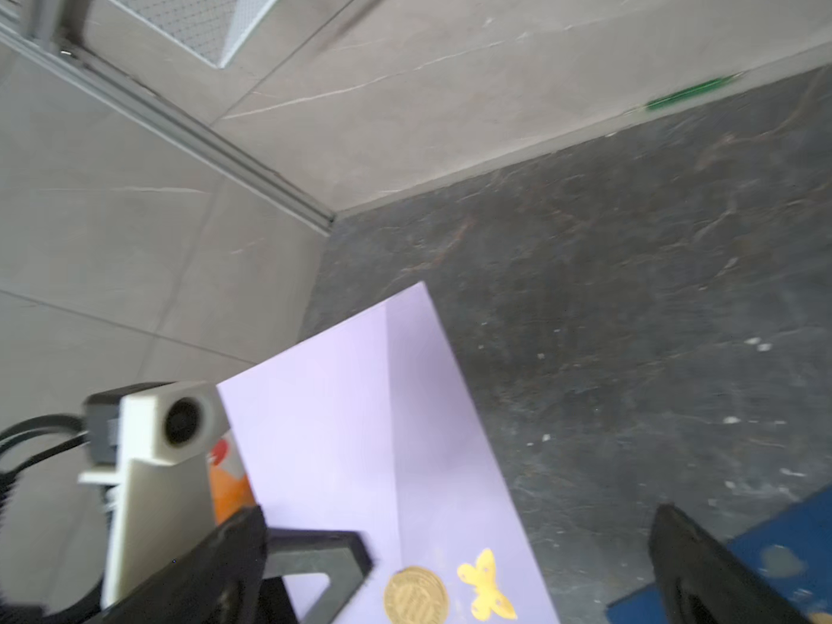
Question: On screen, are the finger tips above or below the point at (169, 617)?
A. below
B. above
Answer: B.

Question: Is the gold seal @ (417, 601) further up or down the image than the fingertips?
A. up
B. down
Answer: B.

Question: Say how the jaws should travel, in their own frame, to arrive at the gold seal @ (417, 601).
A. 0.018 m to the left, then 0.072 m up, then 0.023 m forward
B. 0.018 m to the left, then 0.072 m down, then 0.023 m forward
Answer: B.

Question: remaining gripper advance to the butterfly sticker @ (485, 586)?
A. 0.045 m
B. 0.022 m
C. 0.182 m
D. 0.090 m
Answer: B.

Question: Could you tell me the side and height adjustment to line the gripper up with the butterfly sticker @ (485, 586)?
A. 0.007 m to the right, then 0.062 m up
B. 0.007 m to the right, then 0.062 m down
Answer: B.

